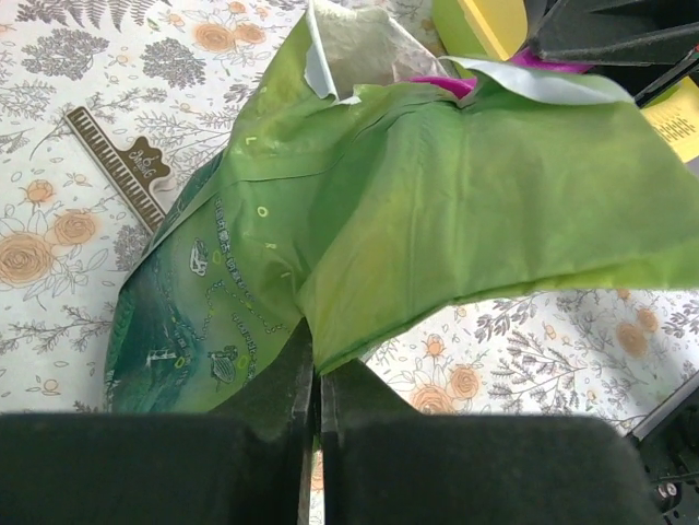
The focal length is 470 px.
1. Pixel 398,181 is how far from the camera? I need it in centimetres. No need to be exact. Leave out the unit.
12
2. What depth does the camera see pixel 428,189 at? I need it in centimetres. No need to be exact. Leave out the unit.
11
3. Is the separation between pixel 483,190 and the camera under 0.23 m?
Yes
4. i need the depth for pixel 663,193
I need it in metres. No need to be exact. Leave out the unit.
0.10
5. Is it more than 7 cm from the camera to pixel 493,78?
Yes
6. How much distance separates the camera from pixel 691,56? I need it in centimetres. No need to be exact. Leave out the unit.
23
